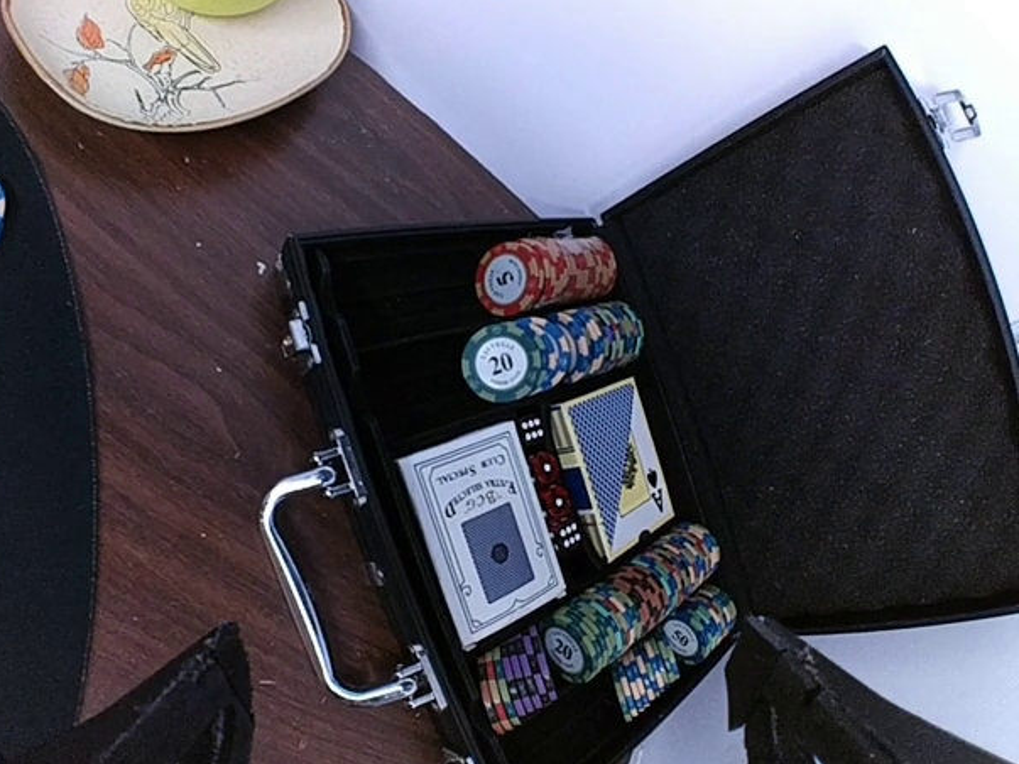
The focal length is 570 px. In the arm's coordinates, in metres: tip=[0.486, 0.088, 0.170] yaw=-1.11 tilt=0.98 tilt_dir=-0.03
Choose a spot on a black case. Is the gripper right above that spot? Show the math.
Black case: pixel (825, 371)
Going straight down, the gripper lands at: (277, 617)
Error right in the image: about 0.237 m
Error up in the image: about 0.115 m
Image right, in the arm's axes = (cos(yaw), sin(yaw)) = (cos(-1.11), sin(-1.11)) = (0.445, -0.896)
Image up, in the arm's axes = (-sin(yaw), cos(yaw)) = (0.896, 0.445)
Move = error right * image right + error up * image up = 0.237 * (0.445, -0.896) + 0.115 * (0.896, 0.445) = (0.209, -0.161) m
Goal = tip + move = (0.486, 0.088) + (0.209, -0.161) = (0.695, -0.073) m
Distance to move = sqrt(0.209^2 + (-0.161)^2) = 0.264 m
Lined up (within 0.02 m)? 0.264 >= 0.02, so no
